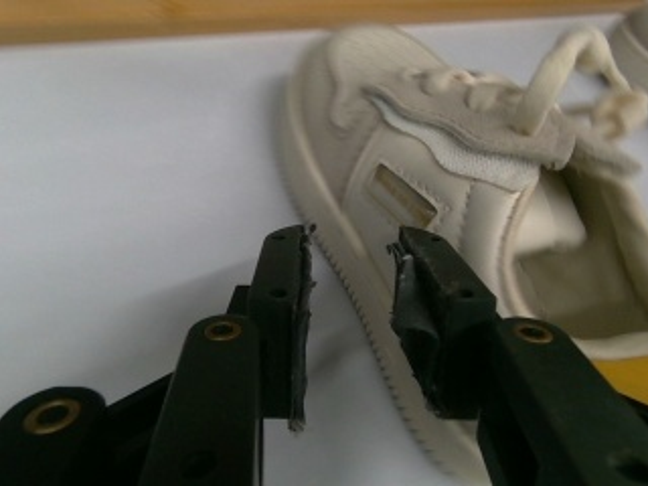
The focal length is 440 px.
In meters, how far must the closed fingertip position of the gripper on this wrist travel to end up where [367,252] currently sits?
0.021

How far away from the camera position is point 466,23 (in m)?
0.261

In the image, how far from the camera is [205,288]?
0.424 ft

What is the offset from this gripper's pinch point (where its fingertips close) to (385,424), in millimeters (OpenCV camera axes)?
(10, 43, 9)

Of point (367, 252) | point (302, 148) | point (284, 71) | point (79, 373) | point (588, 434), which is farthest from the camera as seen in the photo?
point (284, 71)

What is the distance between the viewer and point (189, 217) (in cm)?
13.9

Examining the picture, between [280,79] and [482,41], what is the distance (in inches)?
5.54

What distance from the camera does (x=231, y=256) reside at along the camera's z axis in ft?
0.450

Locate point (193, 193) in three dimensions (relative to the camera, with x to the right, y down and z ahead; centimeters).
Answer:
(-4.3, -1.6, 14.4)

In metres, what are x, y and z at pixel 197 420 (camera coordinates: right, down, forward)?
(-0.015, 0.022, 0.053)

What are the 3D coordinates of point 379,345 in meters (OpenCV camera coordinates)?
(0.016, 0.029, 0.124)

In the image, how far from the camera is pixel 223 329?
7.1 cm

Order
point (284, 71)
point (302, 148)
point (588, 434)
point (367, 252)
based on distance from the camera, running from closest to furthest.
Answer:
point (588, 434), point (367, 252), point (302, 148), point (284, 71)

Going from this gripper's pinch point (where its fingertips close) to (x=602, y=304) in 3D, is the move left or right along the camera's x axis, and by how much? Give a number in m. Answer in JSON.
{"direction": "right", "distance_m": 0.098}

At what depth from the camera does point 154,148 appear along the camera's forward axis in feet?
0.484

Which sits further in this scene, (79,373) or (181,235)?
(181,235)

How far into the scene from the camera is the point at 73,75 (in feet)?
0.497

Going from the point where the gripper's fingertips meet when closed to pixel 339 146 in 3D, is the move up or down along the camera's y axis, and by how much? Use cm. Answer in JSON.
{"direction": "up", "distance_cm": 4.3}

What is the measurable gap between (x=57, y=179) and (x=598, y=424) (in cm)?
14.4

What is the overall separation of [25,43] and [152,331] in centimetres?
11.4

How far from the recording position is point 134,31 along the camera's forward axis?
0.166m

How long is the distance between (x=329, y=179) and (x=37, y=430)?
11.7 cm

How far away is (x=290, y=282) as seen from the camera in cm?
7.9

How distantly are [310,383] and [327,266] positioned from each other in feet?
0.120

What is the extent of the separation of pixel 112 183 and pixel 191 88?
0.053 m

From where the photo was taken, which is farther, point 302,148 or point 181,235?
point 302,148

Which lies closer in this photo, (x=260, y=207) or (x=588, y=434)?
(x=588, y=434)
